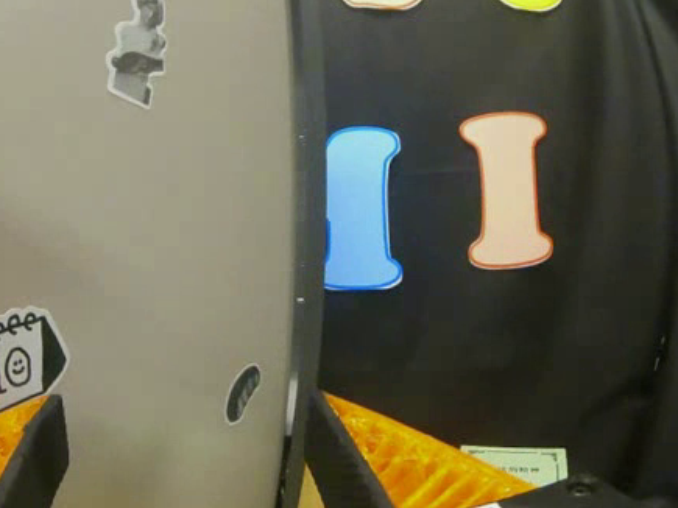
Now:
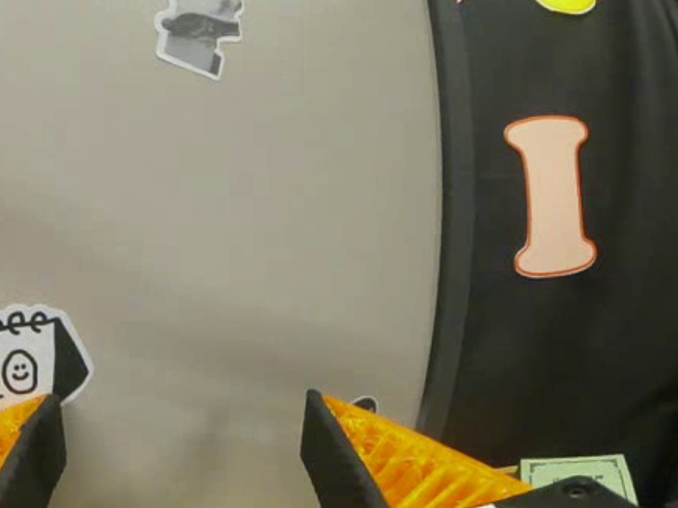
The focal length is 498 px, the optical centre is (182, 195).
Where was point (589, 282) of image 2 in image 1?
[550, 276]
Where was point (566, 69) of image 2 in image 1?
[527, 66]
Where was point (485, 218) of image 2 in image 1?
[434, 212]
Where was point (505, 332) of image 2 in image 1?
[459, 324]
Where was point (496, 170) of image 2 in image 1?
[449, 165]
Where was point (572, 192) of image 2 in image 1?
[529, 187]
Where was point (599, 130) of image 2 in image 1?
[560, 126]
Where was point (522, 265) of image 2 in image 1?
[476, 257]
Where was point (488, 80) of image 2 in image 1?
[439, 78]
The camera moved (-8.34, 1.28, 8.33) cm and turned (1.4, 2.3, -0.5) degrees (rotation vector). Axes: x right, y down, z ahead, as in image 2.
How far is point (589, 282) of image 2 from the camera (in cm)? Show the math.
Same point in image 1: (550, 276)
Lens distortion: too large to triangulate
Depth: about 60.9 cm
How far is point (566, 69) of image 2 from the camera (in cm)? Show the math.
Same point in image 1: (527, 66)
Lens distortion: too large to triangulate
Depth: about 64.8 cm
